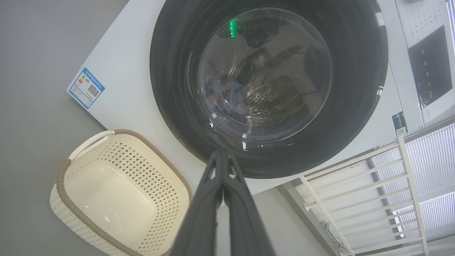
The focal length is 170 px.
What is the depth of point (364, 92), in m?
0.327
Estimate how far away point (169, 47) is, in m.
0.344
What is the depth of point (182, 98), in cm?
39.7
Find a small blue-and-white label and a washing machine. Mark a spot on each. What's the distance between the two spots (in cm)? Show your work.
Small blue-and-white label: at (87, 88), depth ≈ 45.3 cm
Washing machine: at (288, 83), depth ≈ 38.5 cm
Difference across the image ≈ 51.6 cm
Depth difference = 45.3 − 38.5 = 6.8 cm
Distance = √(difference across the image² + depth difference²) = √(51.6² + 6.8²) = 52.0 cm
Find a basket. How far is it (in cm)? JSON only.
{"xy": [121, 194], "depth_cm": 46.6}
